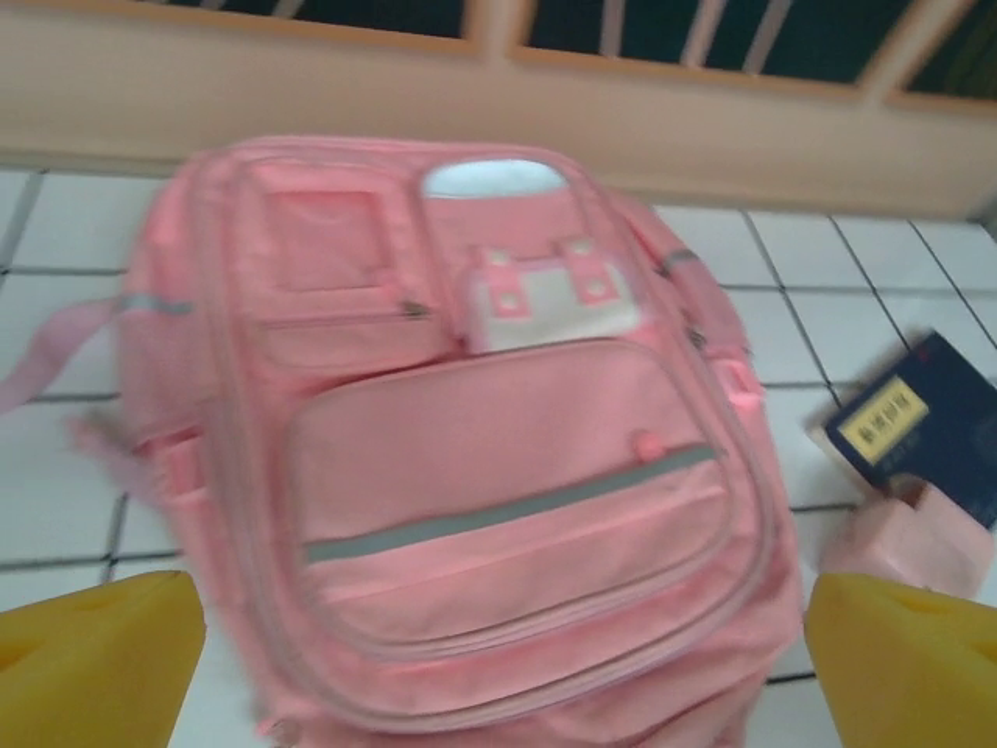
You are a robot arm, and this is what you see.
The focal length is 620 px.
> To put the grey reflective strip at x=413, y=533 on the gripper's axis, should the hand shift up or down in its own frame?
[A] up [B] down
[B] down
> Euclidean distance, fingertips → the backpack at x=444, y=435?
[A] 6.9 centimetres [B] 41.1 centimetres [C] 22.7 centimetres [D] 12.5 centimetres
[C] 22.7 centimetres
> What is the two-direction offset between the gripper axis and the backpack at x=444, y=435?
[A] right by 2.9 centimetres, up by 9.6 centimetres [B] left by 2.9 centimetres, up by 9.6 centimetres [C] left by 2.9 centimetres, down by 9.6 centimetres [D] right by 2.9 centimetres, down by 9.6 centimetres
[C] left by 2.9 centimetres, down by 9.6 centimetres
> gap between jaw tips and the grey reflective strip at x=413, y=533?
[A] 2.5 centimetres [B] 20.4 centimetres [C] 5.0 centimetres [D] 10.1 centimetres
[B] 20.4 centimetres
